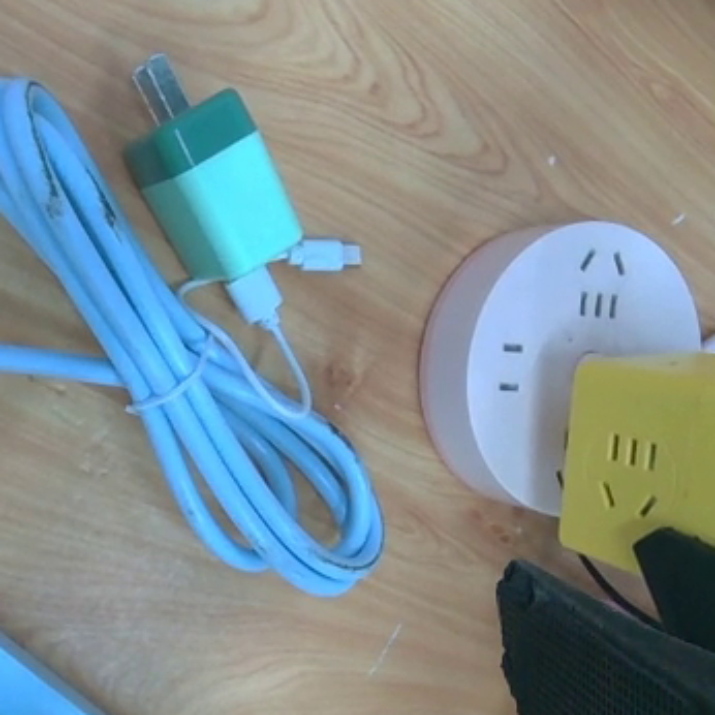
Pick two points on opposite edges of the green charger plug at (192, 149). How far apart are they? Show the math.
Actual size ≈ 7.7 cm
Endpoints: (143, 64), (280, 298)
Size in pixels = √((280 − 143)² + (298 − 64)²) = 271 px
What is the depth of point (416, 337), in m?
0.308
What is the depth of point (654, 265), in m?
0.303
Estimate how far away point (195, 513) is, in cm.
25.8
